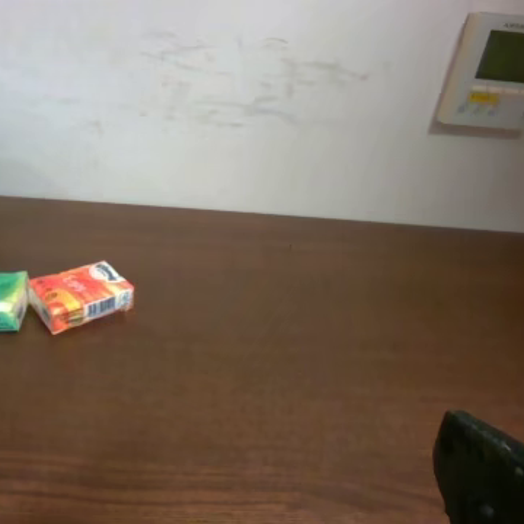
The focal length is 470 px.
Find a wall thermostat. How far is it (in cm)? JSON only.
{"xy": [507, 70], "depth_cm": 58.7}
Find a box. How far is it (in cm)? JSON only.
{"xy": [77, 296], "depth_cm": 38.6}
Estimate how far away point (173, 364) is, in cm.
36.5
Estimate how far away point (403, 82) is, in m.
0.587
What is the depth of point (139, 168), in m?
0.615
